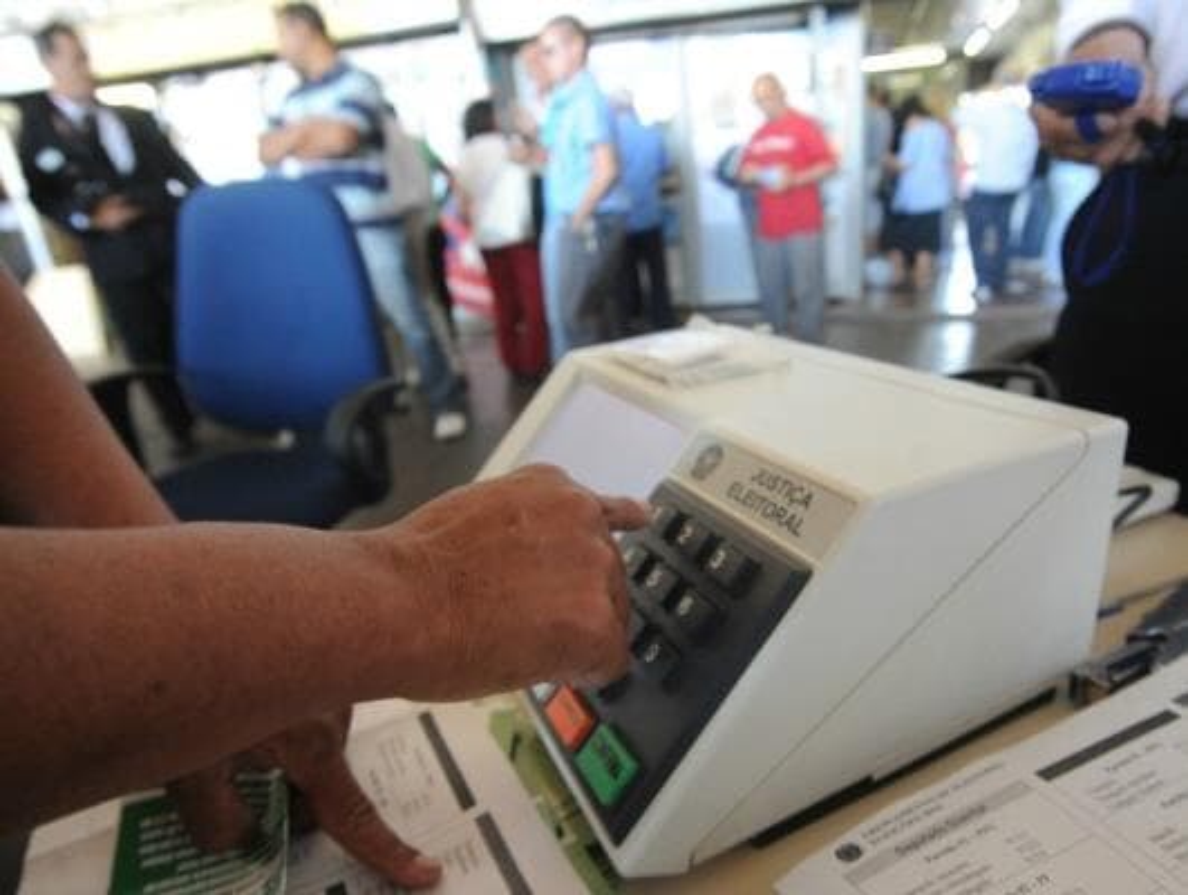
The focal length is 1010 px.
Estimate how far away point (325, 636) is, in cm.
72.7
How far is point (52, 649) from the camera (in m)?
0.678
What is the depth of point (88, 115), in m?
3.416
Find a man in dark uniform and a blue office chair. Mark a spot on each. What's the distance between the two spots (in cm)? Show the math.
Man in dark uniform: at (110, 202), depth ≈ 349.1 cm
Blue office chair: at (276, 359), depth ≈ 218.7 cm
Gap across the image ≈ 118.2 cm
Depth gap = 349.1 − 218.7 = 130.4 cm
Distance = √(gap across the image² + depth gap²) = √(118.2² + 130.4²) = 176.0 cm
